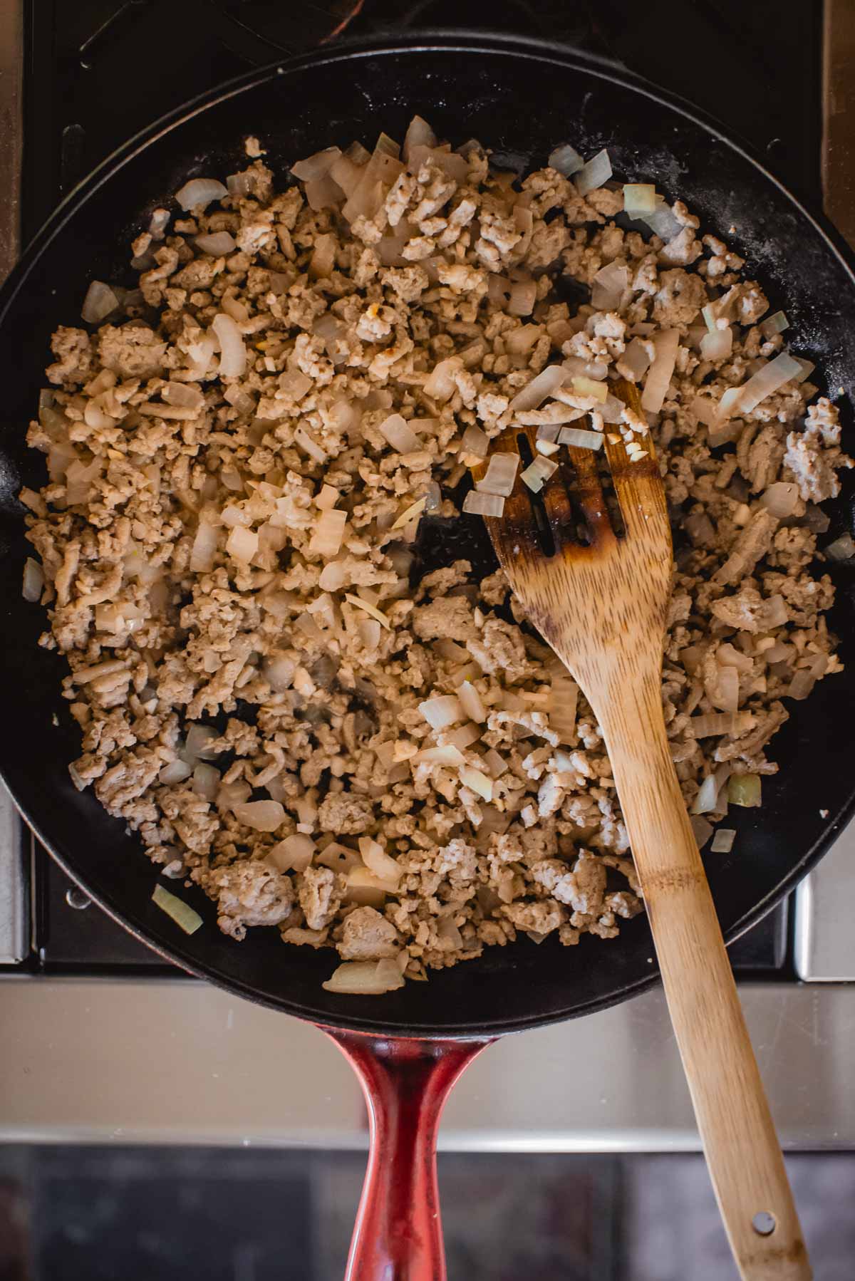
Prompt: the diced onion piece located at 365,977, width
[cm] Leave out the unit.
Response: 1

